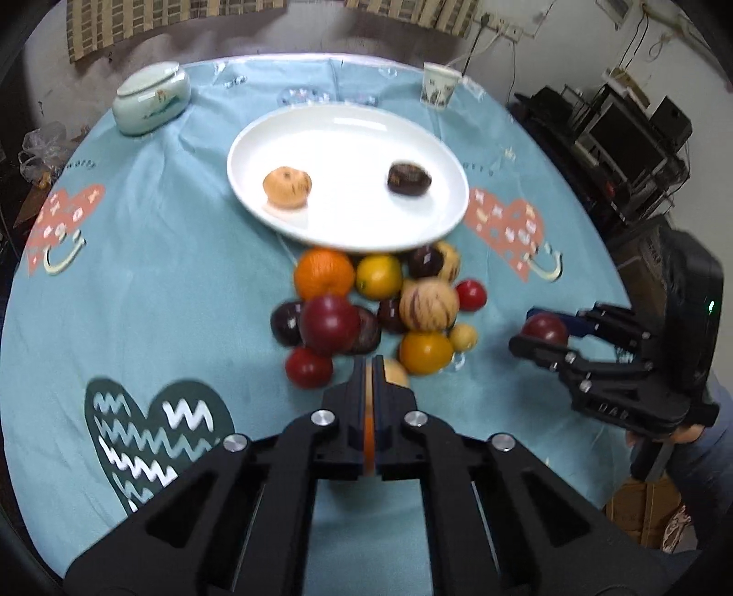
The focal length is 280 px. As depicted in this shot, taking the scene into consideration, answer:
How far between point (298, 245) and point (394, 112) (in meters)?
0.31

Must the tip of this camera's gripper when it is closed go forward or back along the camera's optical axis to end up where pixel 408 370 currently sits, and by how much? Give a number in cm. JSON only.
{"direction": "forward", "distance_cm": 7.2}

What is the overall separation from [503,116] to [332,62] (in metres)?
0.39

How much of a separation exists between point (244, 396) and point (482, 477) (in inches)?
6.50

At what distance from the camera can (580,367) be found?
128mm

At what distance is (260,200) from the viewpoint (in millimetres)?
239

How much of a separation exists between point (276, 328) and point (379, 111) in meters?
0.31

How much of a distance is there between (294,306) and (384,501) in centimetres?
15.7

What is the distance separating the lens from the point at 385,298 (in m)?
0.22

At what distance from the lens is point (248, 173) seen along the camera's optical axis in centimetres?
24.9

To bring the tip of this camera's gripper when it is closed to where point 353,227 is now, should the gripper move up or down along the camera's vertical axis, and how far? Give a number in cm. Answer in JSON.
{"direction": "up", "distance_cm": 9.4}

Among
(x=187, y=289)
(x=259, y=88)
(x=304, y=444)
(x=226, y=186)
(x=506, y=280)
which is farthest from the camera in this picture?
(x=259, y=88)

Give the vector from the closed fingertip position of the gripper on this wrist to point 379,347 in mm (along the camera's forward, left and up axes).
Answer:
(85, -10, -9)

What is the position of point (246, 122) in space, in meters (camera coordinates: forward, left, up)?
(0.310, 0.165, 0.231)

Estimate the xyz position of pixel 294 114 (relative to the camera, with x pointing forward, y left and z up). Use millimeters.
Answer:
(295, 91, 220)

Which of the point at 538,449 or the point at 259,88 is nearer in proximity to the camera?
the point at 538,449

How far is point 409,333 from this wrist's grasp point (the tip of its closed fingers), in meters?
0.08

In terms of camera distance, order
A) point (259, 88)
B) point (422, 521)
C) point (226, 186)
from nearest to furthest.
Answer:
point (422, 521) < point (226, 186) < point (259, 88)

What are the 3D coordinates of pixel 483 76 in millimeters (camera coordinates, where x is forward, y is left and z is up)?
(904, -521, 954)

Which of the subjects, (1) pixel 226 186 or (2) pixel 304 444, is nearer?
(2) pixel 304 444

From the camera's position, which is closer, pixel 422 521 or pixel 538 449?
pixel 422 521

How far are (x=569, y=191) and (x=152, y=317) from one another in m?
0.65

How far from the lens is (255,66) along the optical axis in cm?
39.7

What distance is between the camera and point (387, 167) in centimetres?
30.9

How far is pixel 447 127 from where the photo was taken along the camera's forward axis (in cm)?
40.5

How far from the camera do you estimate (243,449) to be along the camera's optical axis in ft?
0.20

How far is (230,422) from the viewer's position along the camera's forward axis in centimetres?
16.4
